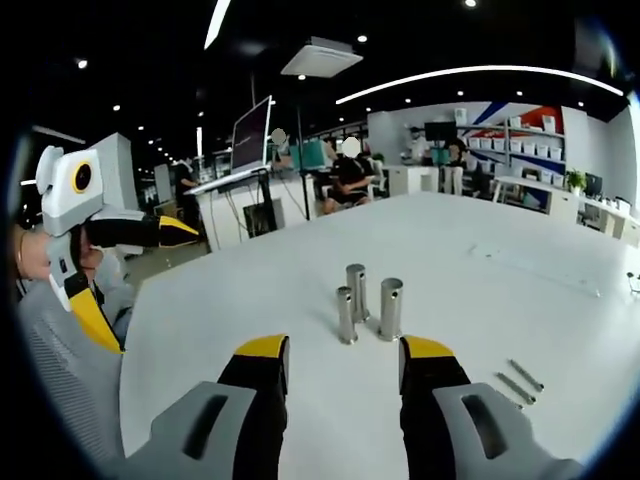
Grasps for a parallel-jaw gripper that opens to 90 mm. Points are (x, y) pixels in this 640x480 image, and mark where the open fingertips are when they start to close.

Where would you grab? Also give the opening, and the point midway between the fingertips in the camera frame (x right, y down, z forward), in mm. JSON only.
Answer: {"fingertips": [[321, 320], [370, 314]], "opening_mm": 46, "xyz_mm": [12, 68, 187]}

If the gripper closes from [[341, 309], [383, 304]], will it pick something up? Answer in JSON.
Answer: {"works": false, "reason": "finger_hits_object"}

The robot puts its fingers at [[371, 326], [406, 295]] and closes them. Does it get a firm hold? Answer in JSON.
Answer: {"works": true}

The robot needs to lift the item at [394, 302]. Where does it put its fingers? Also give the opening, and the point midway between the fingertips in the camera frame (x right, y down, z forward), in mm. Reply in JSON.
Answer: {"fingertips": [[368, 309], [412, 311]], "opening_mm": 41, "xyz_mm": [53, 62, 185]}

